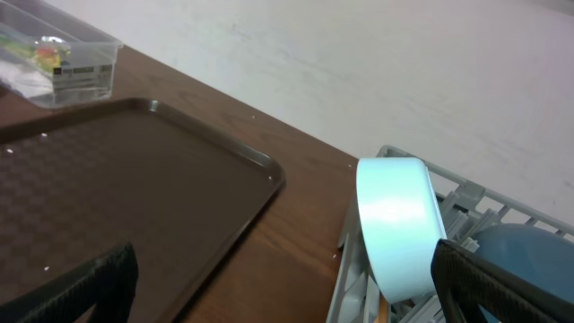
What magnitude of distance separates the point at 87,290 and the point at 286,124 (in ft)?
1.962

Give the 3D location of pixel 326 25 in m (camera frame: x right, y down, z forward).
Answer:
(0.082, -0.258, 0.556)

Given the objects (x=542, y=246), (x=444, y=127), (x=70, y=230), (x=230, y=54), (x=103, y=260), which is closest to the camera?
(x=103, y=260)

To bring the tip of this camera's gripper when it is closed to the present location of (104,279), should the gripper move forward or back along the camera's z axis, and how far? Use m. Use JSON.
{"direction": "back", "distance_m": 0.017}

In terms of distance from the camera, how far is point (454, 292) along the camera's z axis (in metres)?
0.081

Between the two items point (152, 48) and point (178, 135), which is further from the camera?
point (152, 48)

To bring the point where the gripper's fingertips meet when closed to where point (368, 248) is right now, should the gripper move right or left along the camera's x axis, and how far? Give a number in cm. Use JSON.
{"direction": "right", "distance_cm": 5.6}

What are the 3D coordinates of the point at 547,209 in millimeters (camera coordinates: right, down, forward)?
(473, 89, 518)

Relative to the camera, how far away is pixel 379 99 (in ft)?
1.855

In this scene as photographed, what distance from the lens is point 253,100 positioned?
0.669 meters

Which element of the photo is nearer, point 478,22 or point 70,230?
point 70,230

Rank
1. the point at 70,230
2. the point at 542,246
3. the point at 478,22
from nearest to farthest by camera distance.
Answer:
the point at 70,230 < the point at 542,246 < the point at 478,22

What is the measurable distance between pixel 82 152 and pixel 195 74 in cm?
40.0

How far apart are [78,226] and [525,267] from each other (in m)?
0.425

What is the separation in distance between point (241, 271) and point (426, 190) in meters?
0.192

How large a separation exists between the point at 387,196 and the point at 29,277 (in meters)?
0.276

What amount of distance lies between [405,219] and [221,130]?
1.321 ft

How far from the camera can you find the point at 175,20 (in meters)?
0.676

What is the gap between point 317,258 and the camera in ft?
1.127

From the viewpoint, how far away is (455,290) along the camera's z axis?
0.081 metres

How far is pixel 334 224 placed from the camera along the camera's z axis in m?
0.407

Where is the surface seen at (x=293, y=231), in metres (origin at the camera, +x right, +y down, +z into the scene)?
(0.012, 0.091, 0.369)

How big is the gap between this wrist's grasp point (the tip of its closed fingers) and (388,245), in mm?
121

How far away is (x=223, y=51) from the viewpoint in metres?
0.656

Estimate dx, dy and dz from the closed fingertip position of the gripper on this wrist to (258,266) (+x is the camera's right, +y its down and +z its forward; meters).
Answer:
(-0.027, 0.077, 0.212)

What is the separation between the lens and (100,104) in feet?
1.444

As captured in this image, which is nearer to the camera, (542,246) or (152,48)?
(542,246)
